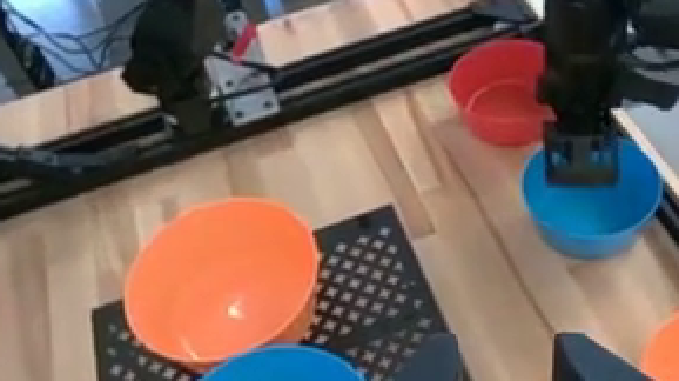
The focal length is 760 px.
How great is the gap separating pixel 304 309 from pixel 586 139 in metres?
0.267

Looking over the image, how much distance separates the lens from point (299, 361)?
42.2cm

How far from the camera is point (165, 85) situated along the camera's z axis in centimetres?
75.9

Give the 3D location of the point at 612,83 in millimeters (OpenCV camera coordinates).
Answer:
(207, -82, 566)

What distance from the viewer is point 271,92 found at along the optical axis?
841mm

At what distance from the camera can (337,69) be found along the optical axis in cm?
87.1

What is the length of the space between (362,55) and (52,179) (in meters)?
0.345

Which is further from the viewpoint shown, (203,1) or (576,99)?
(203,1)

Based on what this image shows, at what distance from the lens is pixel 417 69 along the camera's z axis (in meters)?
0.836

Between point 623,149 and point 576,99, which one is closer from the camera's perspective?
point 576,99

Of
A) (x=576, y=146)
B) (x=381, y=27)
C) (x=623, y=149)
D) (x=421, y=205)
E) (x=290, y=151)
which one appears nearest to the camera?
(x=576, y=146)

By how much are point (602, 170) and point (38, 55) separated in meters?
1.795

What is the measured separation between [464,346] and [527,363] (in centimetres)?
5.3

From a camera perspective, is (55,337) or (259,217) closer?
(259,217)

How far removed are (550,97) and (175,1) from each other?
0.330m

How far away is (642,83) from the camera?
552 millimetres

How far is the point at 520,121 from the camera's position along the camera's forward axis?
2.357ft

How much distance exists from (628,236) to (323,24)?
482mm

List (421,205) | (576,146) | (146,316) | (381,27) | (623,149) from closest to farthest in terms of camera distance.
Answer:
(146,316) → (576,146) → (623,149) → (421,205) → (381,27)

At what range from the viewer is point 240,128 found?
83.2 cm

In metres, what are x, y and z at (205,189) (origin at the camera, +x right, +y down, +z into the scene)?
(-0.130, 0.000, 0.796)

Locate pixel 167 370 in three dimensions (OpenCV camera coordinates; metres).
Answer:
(-0.105, 0.113, 0.492)

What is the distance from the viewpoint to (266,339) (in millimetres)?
437
